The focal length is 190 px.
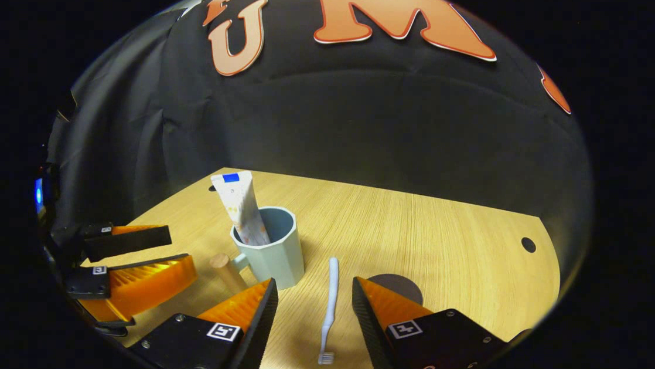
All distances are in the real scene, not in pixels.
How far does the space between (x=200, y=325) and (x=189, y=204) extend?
1.548 feet

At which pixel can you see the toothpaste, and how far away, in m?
(239, 209), 0.148 m

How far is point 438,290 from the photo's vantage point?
178 mm

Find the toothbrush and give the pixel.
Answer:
(330, 308)

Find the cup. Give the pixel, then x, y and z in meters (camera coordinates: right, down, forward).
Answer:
[277,256], at (-0.047, 0.079, 0.165)

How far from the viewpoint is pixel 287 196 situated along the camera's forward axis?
43.1 centimetres

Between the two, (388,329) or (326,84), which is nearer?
(388,329)

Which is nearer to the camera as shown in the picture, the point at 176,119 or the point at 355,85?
the point at 355,85

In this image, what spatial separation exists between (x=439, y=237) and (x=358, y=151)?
0.260 meters

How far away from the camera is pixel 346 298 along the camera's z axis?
186mm

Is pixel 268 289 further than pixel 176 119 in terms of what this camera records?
No

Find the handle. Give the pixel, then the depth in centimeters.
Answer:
[225,270], 13.0 centimeters

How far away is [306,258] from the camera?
0.828 ft

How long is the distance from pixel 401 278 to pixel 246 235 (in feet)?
0.660

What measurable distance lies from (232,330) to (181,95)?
2.434 ft

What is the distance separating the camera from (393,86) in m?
0.290

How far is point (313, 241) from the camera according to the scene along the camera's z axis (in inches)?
11.28

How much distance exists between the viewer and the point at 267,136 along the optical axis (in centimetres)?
48.5

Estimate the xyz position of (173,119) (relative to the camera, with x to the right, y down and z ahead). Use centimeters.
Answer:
(-52.3, -27.5, 45.6)

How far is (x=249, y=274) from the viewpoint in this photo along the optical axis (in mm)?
220

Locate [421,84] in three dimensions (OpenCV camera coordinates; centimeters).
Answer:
(17.3, -20.7, 26.4)
